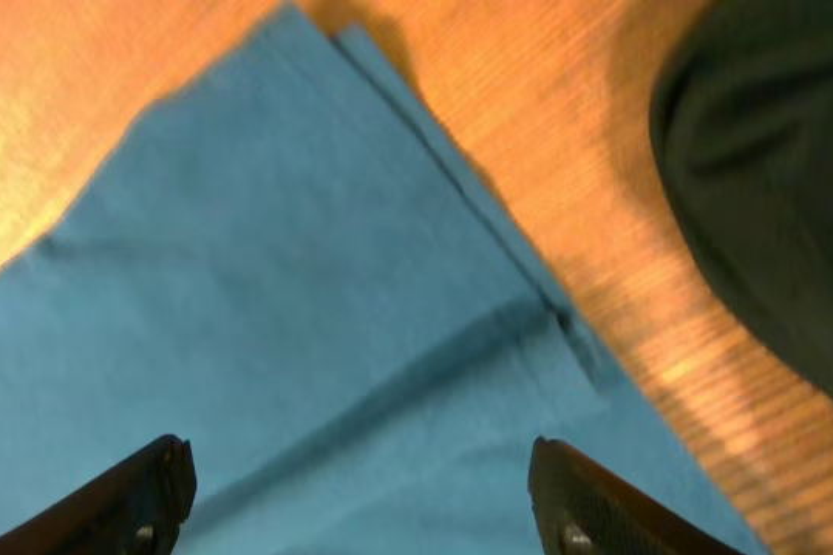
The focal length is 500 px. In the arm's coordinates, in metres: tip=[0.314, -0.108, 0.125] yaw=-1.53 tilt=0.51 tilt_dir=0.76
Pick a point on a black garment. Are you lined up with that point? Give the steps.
Black garment: at (756, 105)
Going straight down, the gripper lands at: (468, 341)
Offset right in the picture: about 0.096 m
Offset up in the picture: about 0.088 m
Picture right, in the arm's axes = (cos(yaw), sin(yaw)) = (cos(-1.53), sin(-1.53)) = (0.041, -0.999)
Picture up, in the arm's axes = (-sin(yaw), cos(yaw)) = (0.999, 0.041)
Move = offset right * picture right + offset up * picture up = 0.096 * (0.041, -0.999) + 0.088 * (0.999, 0.041) = (0.092, -0.092) m
New position = tip + move = (0.314, -0.108) + (0.092, -0.092) = (0.406, -0.200) m
Length of the move = sqrt(0.092^2 + (-0.092)^2) = 0.130 m
Lined up (within 0.02 m)? 0.130 >= 0.02, so no
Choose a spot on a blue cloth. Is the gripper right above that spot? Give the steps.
Blue cloth: at (285, 300)
Going straight down, the gripper lands at: (468, 341)
Offset right in the picture: about -0.091 m
Offset up in the picture: about 0.015 m
Picture right, in the arm's axes = (cos(yaw), sin(yaw)) = (cos(-1.53), sin(-1.53)) = (0.041, -0.999)
Picture up, in the arm's axes = (-sin(yaw), cos(yaw)) = (0.999, 0.041)
Move = offset right * picture right + offset up * picture up = -0.091 * (0.041, -0.999) + 0.015 * (0.999, 0.041) = (0.011, 0.092) m
New position = tip + move = (0.314, -0.108) + (0.011, 0.092) = (0.325, -0.016) m
Length of the move = sqrt(0.011^2 + 0.092^2) = 0.093 m
Lined up (within 0.02 m)? 0.093 >= 0.02, so no
